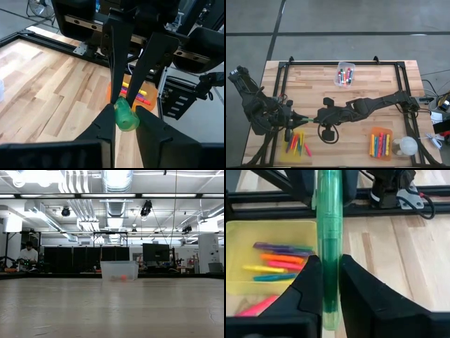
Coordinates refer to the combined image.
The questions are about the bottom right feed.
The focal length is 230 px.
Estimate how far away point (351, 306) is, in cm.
8.3
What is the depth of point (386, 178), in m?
0.434
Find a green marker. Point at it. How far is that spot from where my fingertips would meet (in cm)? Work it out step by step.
Where the fingertips would meet: at (334, 268), depth ≈ 10.9 cm
Green marker: at (328, 230), depth ≈ 10.1 cm
Forward = object depth - fingertip depth = 10.1 - 10.9 = -0.8 cm
Right of the fingertips ≈ -0.4 cm
Down from the fingertips ≈ -1.8 cm
Straight-line distance = sqrt(forward^2 + right^2 + down^2) = sqrt((-0.8)^2 + (-0.4)^2 + (-1.8)^2) = 2.0 cm
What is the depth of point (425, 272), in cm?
43.1
